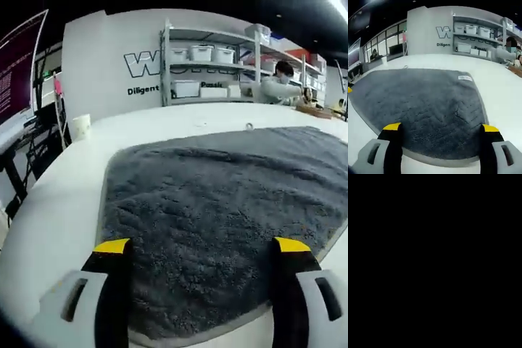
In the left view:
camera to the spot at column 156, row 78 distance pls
That's 2.22 metres.
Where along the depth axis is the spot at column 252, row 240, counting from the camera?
Roughly 0.11 metres.
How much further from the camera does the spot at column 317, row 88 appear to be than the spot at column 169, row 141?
1.98 metres farther.
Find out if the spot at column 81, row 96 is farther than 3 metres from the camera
no
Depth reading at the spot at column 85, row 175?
Close to 0.25 metres.
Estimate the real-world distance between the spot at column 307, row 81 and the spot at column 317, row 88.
They're about 0.78 metres apart.
